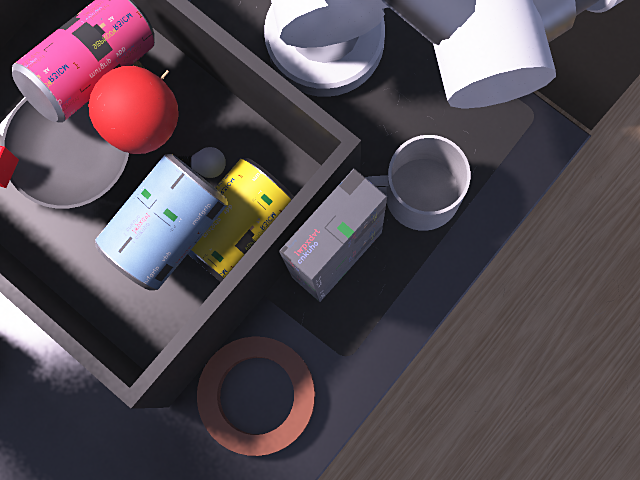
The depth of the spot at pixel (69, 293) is 1019 mm.
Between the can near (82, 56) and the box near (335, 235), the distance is 279 mm.
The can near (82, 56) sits 884 mm from the camera.
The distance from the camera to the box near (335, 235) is 835 mm.
